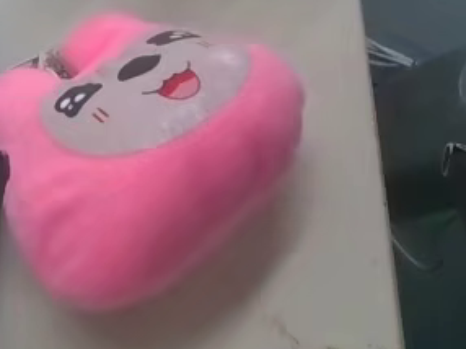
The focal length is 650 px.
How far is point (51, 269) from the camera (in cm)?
15.5
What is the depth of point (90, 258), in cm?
15.0
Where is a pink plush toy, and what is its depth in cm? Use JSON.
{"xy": [140, 155], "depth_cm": 15.4}
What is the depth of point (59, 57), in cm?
20.3
